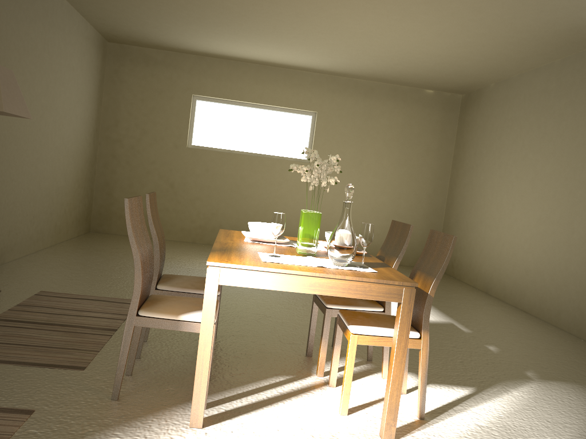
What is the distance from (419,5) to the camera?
15.8ft

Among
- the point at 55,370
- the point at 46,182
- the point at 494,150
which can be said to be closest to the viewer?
the point at 55,370

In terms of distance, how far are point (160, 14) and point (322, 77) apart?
300 centimetres

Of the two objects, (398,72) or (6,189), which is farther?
(398,72)

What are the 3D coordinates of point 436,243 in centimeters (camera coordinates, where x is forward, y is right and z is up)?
(289, 82, -14)

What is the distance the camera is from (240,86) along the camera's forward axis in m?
8.15

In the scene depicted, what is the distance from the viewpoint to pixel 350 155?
8427 millimetres

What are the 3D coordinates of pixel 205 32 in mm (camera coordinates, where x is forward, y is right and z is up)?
(6649, -1143, 2456)

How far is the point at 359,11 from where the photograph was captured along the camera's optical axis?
203 inches

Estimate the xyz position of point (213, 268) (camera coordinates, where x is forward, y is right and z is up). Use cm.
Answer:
(231, -36, -23)

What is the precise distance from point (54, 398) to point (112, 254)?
4.16 metres

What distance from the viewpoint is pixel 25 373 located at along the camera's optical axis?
8.94 feet

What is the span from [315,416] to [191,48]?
6367 mm

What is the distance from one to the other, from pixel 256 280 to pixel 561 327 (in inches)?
170

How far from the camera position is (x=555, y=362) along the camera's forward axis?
4.14 meters

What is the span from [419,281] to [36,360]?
223 centimetres

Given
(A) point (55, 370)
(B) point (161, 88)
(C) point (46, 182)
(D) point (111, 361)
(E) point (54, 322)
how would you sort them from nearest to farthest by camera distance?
(A) point (55, 370) → (D) point (111, 361) → (E) point (54, 322) → (C) point (46, 182) → (B) point (161, 88)

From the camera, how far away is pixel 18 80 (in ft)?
16.4

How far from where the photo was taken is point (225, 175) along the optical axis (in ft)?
27.1

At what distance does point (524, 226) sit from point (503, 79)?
2269mm

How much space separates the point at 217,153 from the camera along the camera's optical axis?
821 centimetres

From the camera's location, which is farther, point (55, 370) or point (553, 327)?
point (553, 327)

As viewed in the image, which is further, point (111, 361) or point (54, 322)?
point (54, 322)
